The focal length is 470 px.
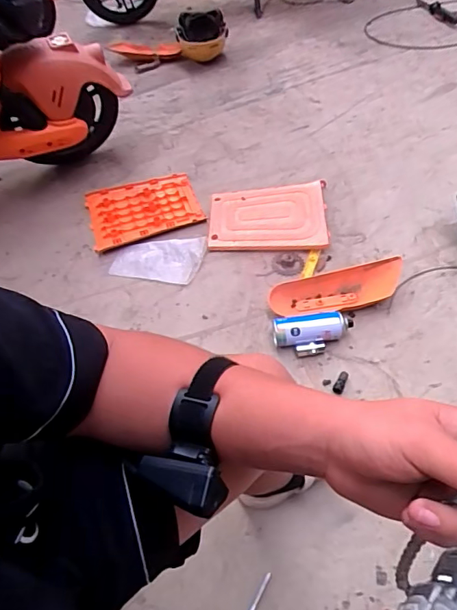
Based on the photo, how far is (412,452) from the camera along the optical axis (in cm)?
27.0

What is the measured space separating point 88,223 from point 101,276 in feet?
0.667

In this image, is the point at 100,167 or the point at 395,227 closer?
the point at 395,227

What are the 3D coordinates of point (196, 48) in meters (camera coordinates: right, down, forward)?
(-0.129, -1.025, 1.874)

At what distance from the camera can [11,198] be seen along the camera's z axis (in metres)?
1.569

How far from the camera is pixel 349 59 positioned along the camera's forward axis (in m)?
2.029

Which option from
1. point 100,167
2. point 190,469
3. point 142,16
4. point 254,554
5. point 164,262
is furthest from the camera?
point 142,16

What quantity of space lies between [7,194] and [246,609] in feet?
4.663

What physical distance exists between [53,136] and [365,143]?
104.3 cm

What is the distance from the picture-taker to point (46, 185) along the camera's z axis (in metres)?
1.572

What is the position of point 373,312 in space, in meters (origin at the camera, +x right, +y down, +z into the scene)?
(0.371, 0.020, 1.195)

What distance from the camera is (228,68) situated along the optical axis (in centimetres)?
196.1

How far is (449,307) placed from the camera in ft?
3.926

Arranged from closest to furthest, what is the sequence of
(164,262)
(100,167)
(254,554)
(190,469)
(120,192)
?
(190,469) < (254,554) < (164,262) < (120,192) < (100,167)

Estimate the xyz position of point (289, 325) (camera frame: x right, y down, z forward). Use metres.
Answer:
(0.144, 0.048, 1.107)

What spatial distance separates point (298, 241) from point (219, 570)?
2.793 feet

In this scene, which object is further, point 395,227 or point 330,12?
point 330,12

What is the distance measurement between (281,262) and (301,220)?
15.4cm

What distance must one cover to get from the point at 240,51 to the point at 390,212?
3.783 feet

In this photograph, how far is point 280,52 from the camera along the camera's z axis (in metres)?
2.041

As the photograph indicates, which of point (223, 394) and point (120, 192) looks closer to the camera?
point (223, 394)

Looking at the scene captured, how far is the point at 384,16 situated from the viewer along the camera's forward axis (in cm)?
228.6

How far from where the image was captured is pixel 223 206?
1444mm
